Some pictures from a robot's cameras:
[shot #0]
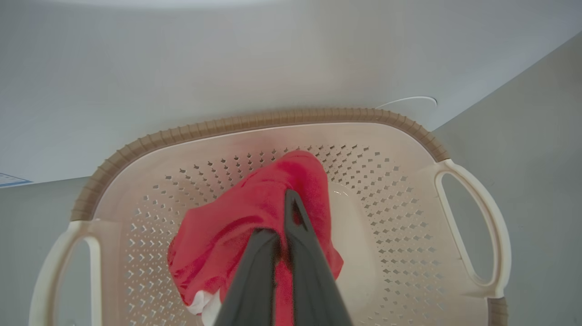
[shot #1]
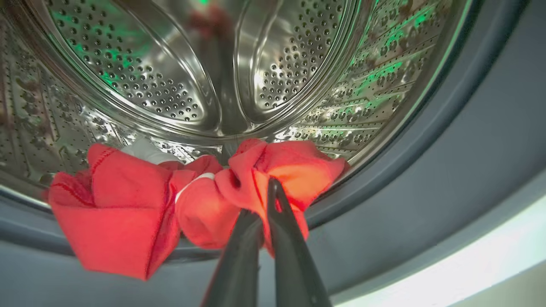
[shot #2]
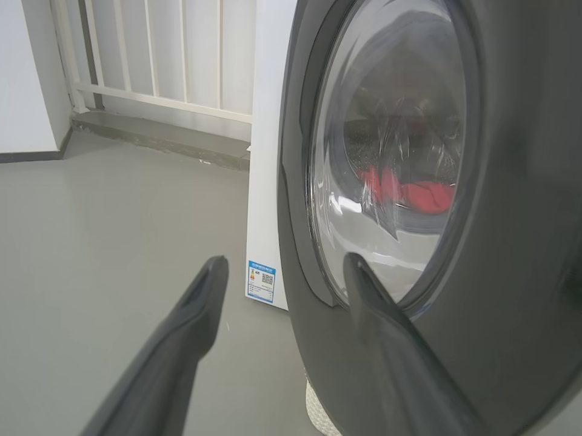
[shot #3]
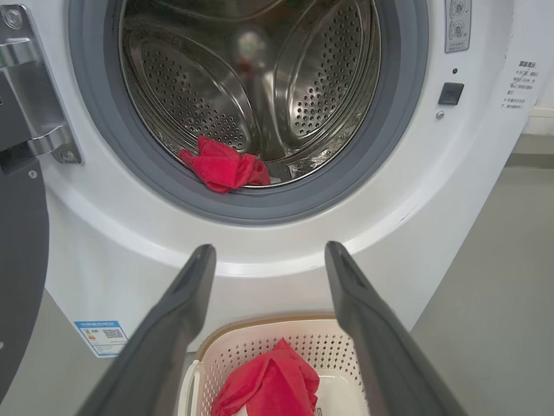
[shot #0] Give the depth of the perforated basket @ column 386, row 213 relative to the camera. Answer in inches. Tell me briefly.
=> Approximately 10.4 inches.
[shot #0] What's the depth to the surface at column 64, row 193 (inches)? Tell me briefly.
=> About 9.8 inches.
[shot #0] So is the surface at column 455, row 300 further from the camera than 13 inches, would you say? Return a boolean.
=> False
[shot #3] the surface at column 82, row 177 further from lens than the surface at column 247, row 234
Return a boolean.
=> False
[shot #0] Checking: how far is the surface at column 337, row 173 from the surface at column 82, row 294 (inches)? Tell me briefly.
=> Estimated: 12.9 inches.
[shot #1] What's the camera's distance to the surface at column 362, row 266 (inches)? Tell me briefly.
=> Somewhere near 5.5 inches.
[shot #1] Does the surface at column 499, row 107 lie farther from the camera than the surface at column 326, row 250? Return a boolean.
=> False
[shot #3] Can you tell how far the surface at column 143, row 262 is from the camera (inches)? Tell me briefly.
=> It's about 13.8 inches away.
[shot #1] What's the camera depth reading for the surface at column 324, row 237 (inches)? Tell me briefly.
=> Looks like 6.5 inches.
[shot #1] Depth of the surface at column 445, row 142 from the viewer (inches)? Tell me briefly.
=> 5.3 inches, roughly.
